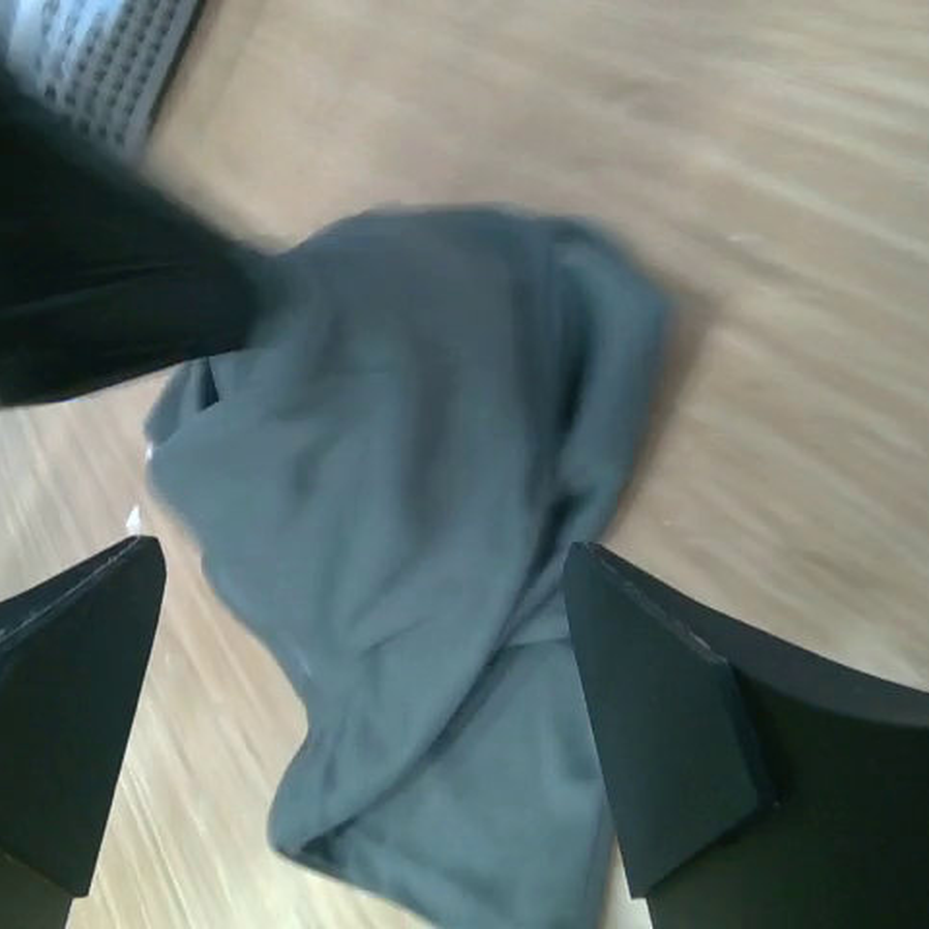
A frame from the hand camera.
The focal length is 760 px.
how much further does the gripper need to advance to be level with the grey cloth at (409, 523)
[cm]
Moving straight along its axis, the tool tip reaches the level of the grey cloth at (409, 523) after 7.7 cm.

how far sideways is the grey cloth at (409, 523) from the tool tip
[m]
To line the gripper up with the grey cloth at (409, 523), it needs to move 0.016 m to the right.

